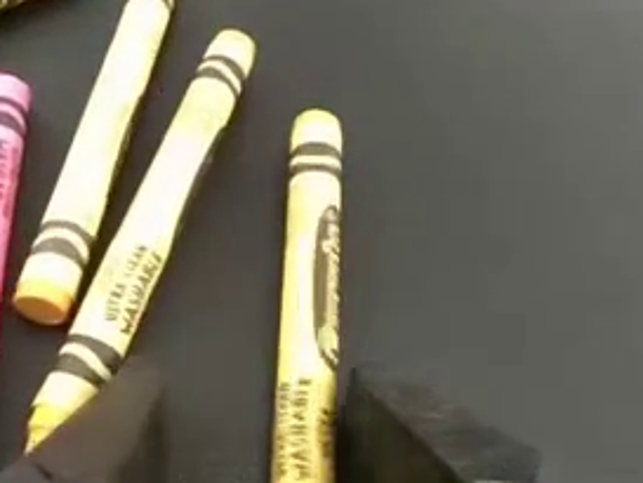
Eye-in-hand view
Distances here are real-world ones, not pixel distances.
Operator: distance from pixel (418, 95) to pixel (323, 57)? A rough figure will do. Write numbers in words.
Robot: two centimetres
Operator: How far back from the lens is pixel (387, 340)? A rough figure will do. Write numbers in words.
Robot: twelve centimetres
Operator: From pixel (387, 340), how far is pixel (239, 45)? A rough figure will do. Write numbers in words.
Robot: six centimetres
